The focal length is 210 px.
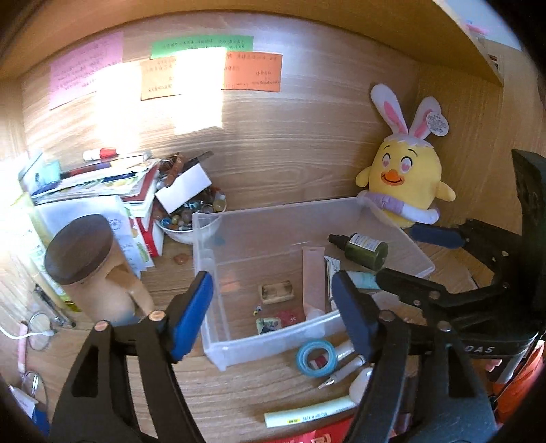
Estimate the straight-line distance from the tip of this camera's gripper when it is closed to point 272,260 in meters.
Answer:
0.16

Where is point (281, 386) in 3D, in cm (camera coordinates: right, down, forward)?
(0.8, 16.0, 15.6)

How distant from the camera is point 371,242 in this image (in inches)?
9.94

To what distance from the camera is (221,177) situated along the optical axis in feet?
1.10

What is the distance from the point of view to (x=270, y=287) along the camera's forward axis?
23.5cm

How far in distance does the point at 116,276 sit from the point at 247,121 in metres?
0.27

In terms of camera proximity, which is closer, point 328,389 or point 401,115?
point 328,389

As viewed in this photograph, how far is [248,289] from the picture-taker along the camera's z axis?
0.815 feet

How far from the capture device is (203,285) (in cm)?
9.7

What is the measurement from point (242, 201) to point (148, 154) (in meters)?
0.18

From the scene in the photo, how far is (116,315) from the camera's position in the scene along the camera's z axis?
15.3cm

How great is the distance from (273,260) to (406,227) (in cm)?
26.3

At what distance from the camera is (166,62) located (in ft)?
0.65

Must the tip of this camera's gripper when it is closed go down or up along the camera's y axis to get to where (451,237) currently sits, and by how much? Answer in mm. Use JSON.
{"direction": "up", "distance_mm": 20}

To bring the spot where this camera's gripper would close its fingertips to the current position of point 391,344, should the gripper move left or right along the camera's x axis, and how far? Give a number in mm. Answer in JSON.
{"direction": "right", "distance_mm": 41}

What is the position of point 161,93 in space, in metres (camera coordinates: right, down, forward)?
(-0.156, -0.178, 0.224)

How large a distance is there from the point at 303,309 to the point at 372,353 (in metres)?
0.17

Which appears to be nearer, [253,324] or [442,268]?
[253,324]

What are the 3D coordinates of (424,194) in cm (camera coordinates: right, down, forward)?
(25.9, -4.5, 29.0)

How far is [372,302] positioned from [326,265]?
0.20m

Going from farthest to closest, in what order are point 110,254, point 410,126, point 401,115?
point 410,126
point 401,115
point 110,254

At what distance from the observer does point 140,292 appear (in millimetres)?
144

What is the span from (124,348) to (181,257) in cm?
23.3

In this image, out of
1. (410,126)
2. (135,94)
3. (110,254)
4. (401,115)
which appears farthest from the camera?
(410,126)

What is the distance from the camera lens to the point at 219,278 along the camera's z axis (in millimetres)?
258

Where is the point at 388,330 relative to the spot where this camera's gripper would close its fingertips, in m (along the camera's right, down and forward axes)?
(0.043, 0.006, -0.069)
